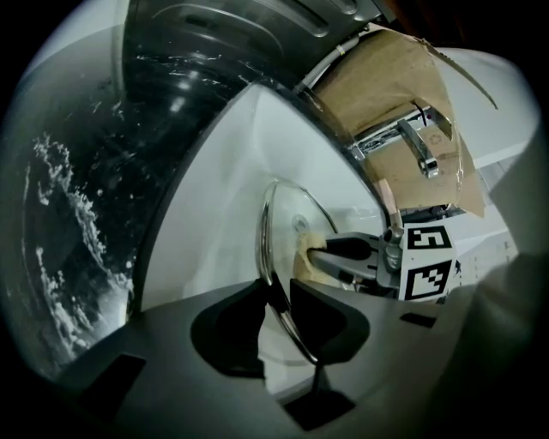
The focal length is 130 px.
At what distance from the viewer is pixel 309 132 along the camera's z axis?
0.171 meters

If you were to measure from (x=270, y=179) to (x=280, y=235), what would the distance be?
0.110 metres

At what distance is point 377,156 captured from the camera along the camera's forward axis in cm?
27.3

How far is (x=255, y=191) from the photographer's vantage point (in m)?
0.206

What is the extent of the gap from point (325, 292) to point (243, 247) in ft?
0.404

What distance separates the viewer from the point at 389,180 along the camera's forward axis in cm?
32.1

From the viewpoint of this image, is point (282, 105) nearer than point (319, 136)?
Yes

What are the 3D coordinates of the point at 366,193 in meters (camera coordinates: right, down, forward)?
(0.217, -0.058, 0.265)

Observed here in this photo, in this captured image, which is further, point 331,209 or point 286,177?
point 331,209

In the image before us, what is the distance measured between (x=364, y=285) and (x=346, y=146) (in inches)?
8.35

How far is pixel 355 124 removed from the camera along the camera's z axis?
0.735 ft

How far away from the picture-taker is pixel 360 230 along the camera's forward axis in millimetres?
335

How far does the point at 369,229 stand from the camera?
32.5 cm

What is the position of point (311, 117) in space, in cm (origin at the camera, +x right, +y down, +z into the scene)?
(5.0, -13.6, 14.6)

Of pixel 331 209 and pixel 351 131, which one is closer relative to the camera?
pixel 351 131

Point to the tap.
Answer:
(419,146)

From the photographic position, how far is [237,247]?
165 mm

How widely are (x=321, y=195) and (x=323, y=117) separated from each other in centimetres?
17.4
